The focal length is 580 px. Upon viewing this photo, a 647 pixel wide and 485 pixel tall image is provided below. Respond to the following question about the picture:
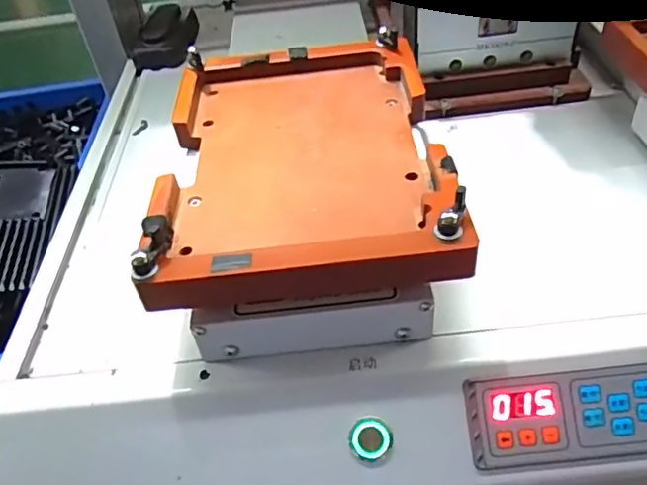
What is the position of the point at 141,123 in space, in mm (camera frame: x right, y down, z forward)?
(-152, -100, 483)

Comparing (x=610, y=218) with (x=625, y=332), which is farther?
(x=610, y=218)

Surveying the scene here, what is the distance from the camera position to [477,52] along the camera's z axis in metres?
0.44

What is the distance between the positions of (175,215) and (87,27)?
0.33 m

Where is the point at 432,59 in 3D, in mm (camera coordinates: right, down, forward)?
(83, -139, 440)

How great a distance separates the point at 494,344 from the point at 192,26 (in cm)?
47.3

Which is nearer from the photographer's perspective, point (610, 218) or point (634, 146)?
point (610, 218)

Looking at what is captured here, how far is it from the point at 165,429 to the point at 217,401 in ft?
0.09

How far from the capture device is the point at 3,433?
0.29 m

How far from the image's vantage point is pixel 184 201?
1.042ft

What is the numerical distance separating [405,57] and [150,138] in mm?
218

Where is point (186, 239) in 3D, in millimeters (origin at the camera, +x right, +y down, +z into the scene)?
(-71, -2, 298)

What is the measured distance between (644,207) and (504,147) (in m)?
0.10

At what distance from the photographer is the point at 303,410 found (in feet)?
1.00

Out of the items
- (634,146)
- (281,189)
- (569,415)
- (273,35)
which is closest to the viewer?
(569,415)

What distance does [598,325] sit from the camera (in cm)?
30.1

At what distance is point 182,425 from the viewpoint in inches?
11.52

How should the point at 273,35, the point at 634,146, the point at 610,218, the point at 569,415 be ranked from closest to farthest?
the point at 569,415
the point at 610,218
the point at 634,146
the point at 273,35

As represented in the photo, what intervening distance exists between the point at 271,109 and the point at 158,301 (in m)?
0.17

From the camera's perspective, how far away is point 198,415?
0.970 ft

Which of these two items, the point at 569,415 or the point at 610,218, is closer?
the point at 569,415

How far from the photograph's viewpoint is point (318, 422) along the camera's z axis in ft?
1.00

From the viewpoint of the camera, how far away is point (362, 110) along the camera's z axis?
14.64 inches
